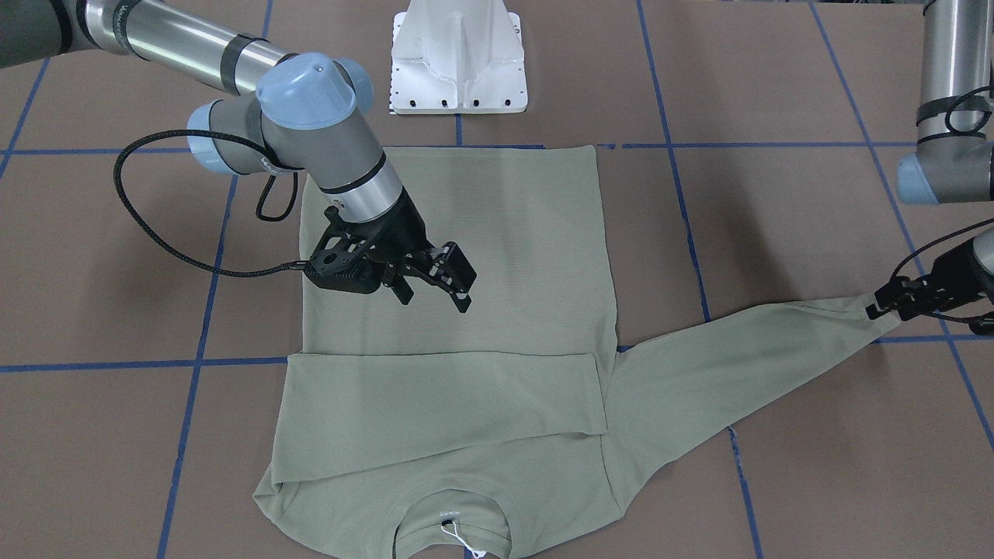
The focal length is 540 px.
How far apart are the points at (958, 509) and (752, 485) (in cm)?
30.0
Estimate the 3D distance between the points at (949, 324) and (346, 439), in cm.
98.7
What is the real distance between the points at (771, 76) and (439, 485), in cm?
103.4
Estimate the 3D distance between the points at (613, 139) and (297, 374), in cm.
69.7
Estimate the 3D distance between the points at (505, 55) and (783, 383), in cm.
78.2
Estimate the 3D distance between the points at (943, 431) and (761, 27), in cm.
87.1
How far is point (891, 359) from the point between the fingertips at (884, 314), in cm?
7.4
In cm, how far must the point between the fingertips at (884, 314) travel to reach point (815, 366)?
14.0
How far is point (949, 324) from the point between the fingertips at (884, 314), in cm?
14.2
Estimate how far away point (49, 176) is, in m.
0.927
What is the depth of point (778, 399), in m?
0.820
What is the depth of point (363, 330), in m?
0.841
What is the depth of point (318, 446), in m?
0.758
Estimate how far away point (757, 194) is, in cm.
98.4
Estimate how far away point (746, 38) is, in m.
1.152
